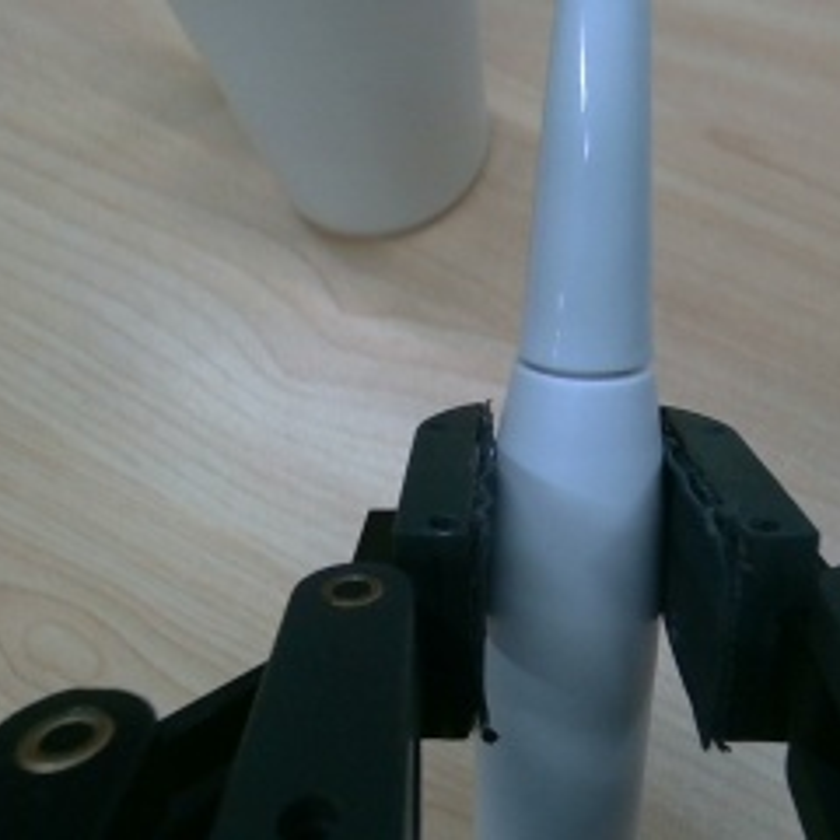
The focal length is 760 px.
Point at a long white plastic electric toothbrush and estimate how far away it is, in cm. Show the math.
Position in the image: (572, 600)
Edge pixels: (507, 416), (657, 425)
Apparent span = sqrt((657 - 507)**2 + (425 - 416)**2) = 150 px
Actual span ~ 1.8 cm
Depth = focal length * actual span / apparent span = 760 * 1.8 / 150 = 9.1 cm
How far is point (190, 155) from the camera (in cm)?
25.5
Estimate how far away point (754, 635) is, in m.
0.074
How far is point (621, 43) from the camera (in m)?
0.082
